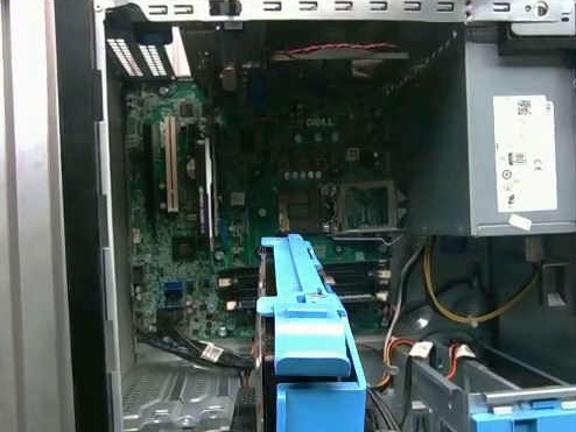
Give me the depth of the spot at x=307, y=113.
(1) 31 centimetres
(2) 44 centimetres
(2) 44 centimetres
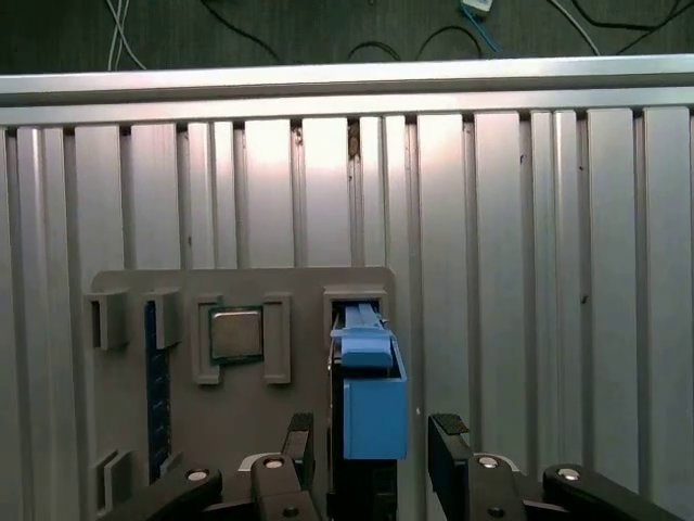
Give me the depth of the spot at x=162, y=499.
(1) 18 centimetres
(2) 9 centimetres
(2) 9 centimetres
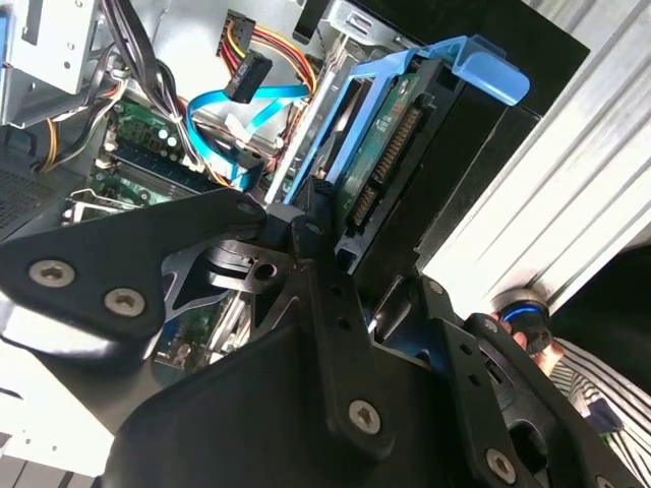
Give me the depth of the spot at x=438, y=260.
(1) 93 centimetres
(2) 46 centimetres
(2) 46 centimetres
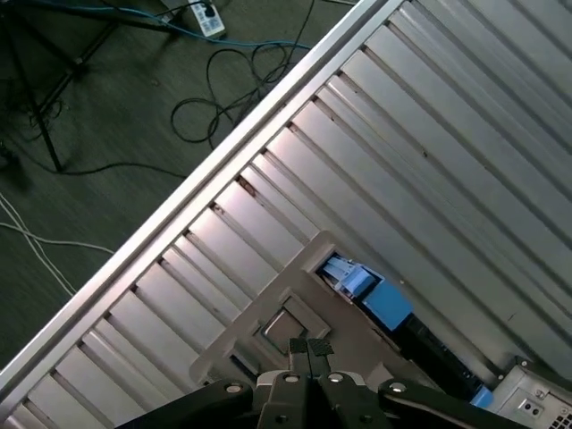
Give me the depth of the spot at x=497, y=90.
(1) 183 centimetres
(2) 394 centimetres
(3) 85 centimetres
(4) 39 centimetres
(4) 39 centimetres
